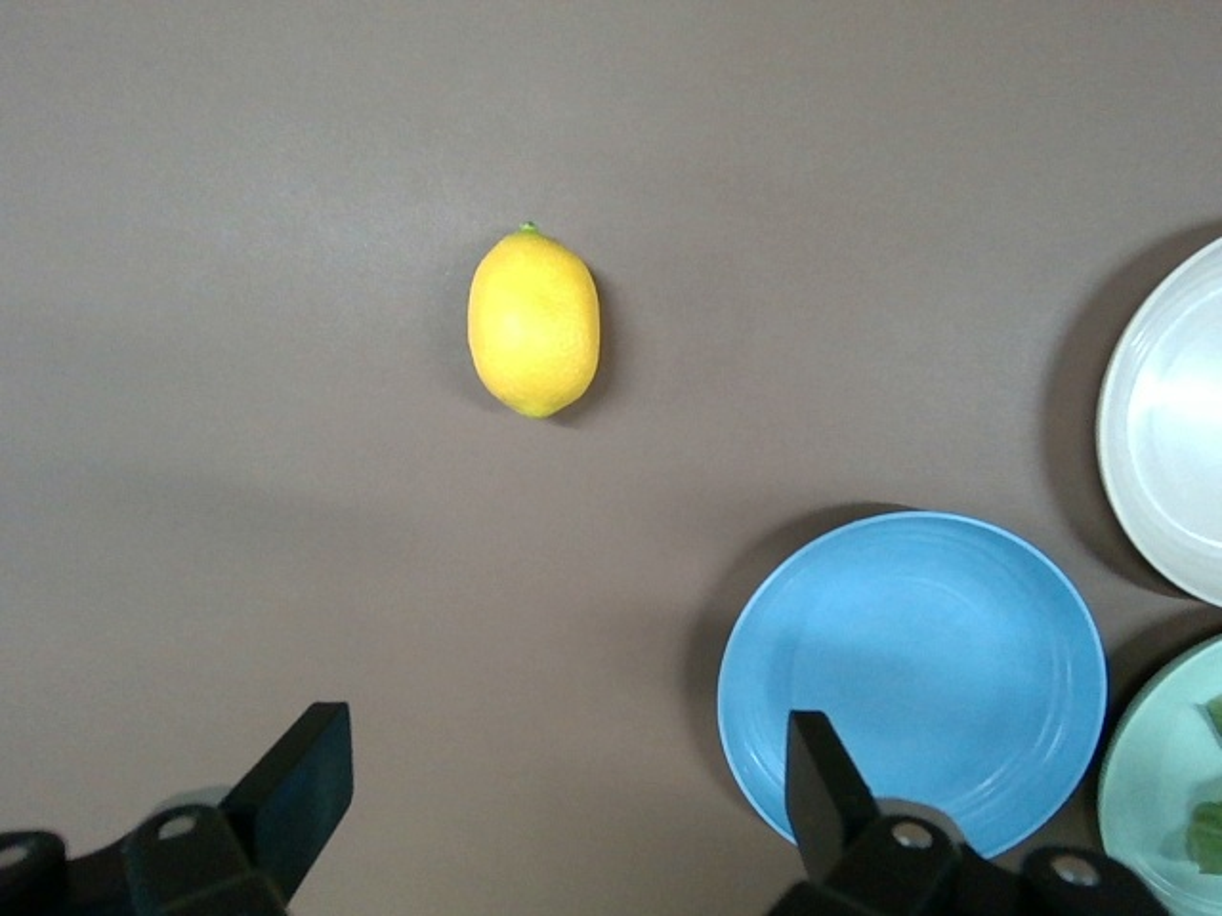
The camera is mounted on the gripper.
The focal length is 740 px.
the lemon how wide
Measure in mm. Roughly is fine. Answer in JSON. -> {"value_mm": 59}
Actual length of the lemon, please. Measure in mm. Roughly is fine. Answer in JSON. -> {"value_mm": 89}
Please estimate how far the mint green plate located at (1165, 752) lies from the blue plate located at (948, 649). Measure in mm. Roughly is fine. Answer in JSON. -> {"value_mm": 130}
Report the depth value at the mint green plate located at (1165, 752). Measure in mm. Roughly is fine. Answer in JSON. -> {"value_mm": 393}
